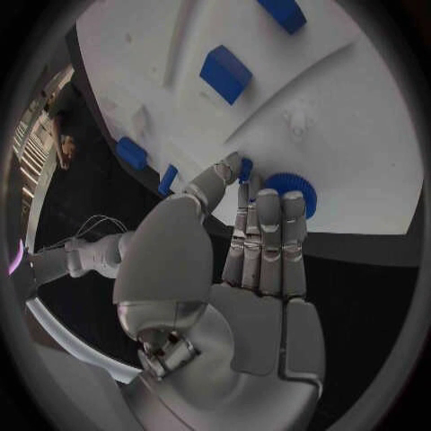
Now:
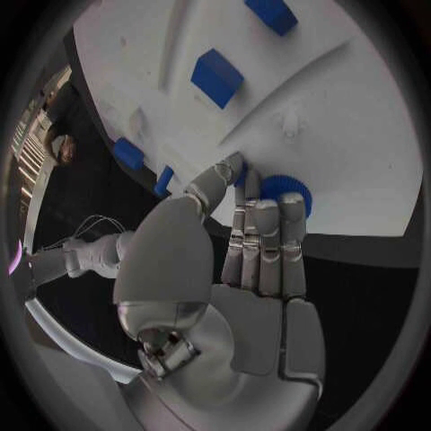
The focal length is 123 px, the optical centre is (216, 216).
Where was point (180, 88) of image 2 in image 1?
[186, 85]
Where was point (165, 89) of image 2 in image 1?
[170, 86]
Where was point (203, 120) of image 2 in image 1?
[209, 118]
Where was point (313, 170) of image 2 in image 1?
[319, 168]
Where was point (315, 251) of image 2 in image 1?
[316, 251]
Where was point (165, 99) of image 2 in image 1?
[170, 96]
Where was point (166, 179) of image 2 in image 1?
[170, 178]
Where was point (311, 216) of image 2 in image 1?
[315, 215]
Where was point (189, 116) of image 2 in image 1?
[195, 113]
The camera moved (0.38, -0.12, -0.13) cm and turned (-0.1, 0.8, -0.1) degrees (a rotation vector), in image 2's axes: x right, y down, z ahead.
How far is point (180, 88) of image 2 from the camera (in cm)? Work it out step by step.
Same point in image 1: (186, 85)
Lens distortion: too large to triangulate
Estimated depth ≈ 6.8 cm
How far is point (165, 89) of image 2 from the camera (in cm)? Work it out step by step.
Same point in image 1: (170, 86)
Lens distortion: too large to triangulate
Estimated depth ≈ 7.9 cm
